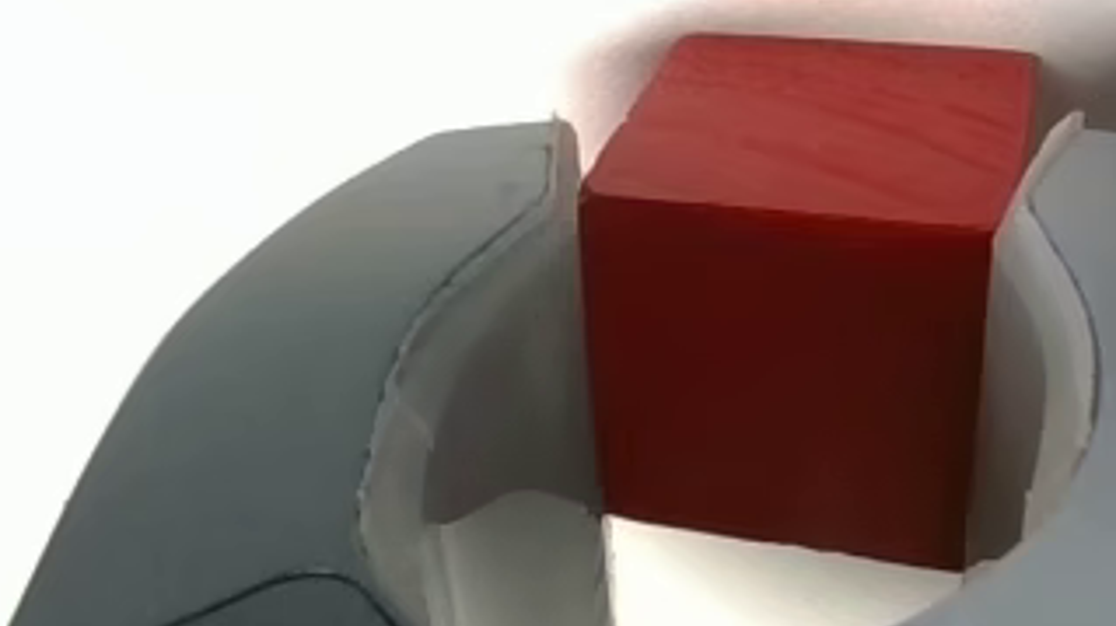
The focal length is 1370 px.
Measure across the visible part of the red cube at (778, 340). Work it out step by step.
Real span ≈ 5.3 cm
Edges: (747, 538), (826, 44)
Span in the image = √((826 - 747)² + (538 - 44)²) = 500 px
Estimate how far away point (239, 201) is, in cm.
19.1
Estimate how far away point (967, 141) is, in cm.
12.4
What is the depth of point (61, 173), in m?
0.199
